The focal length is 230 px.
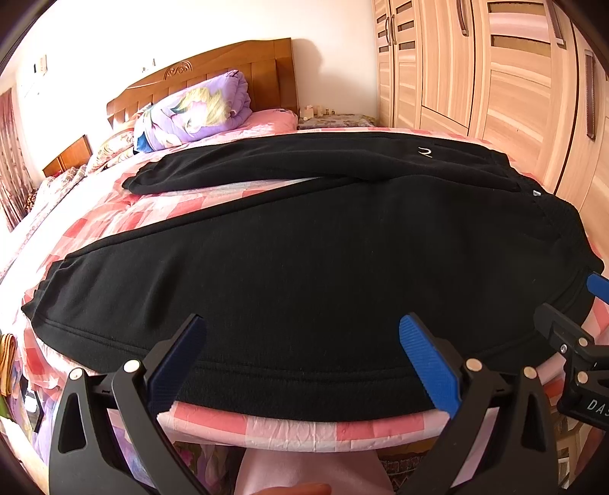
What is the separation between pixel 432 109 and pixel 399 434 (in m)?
1.067

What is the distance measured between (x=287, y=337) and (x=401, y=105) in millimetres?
1388

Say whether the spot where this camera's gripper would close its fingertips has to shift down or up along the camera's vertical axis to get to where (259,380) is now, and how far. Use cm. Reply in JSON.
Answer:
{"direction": "down", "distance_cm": 4.0}

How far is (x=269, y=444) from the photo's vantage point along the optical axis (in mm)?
100

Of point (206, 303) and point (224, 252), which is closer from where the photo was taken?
point (206, 303)

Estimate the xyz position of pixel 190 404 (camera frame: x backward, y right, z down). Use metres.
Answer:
(-0.113, -0.071, 0.098)

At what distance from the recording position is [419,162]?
10.47 inches

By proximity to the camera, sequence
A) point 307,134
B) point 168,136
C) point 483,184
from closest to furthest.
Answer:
point 483,184 < point 307,134 < point 168,136

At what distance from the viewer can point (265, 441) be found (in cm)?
10.1

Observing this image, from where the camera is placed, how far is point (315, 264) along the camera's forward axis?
0.176 metres

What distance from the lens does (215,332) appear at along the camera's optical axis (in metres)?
0.142

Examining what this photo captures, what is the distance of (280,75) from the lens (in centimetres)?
132.3

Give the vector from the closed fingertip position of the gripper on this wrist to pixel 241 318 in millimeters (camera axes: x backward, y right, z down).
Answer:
(-18, -40, 11)

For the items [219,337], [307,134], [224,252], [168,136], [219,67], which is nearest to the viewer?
[219,337]

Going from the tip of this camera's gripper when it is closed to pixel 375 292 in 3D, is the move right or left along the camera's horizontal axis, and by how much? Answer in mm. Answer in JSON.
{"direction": "right", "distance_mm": 50}

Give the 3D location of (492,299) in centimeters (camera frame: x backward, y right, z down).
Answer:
(-13.0, 14.1, 3.6)

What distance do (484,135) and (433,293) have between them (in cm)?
66.2

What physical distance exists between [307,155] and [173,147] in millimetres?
1177

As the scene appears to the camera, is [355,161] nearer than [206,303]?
No

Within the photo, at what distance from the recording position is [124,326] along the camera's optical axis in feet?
0.482

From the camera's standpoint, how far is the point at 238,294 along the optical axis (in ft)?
0.533

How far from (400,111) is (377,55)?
649mm

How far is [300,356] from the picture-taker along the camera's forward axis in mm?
127

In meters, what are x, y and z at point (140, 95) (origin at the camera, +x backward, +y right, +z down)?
(-1.323, -1.402, -1.340)

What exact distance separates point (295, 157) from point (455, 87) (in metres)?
0.742

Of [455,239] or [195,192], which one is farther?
[195,192]

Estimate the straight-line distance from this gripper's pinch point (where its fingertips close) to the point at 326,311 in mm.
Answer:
23
